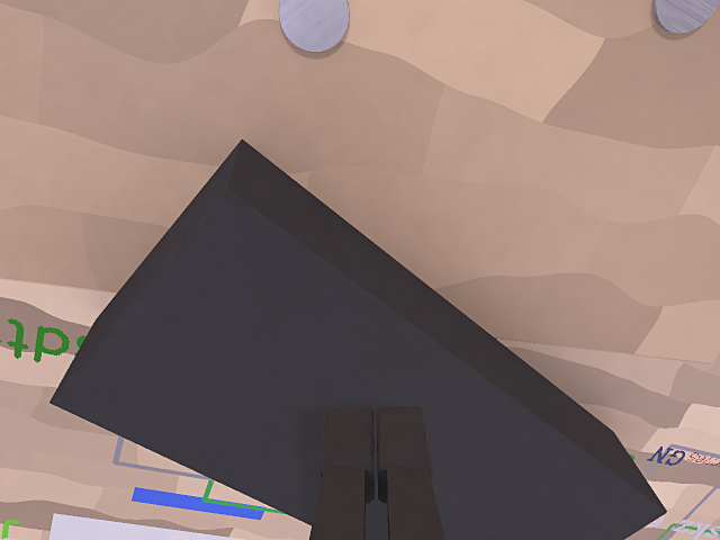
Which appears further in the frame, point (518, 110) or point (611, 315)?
point (611, 315)

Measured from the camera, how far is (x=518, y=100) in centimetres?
15.9

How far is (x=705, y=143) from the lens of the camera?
172mm

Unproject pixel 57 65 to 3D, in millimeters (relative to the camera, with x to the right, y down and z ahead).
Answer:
(-79, -54, 142)

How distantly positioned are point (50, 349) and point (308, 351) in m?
0.101

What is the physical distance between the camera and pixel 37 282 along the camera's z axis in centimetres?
17.4

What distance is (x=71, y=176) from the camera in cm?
15.7

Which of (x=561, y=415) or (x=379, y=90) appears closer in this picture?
(x=379, y=90)

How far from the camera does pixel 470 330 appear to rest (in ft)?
0.607

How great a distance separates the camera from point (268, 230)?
127 millimetres

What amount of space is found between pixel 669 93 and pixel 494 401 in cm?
10.6

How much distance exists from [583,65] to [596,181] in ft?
0.124

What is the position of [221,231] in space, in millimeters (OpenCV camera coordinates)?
(-32, -9, 126)

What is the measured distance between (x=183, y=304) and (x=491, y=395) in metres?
0.091

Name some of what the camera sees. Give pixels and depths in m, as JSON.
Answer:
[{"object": "box", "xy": [321, 335], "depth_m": 0.144}, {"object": "coin", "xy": [314, 23], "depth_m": 0.142}]

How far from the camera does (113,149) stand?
15.4 cm

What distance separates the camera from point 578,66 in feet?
0.513

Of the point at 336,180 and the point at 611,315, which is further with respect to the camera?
the point at 611,315
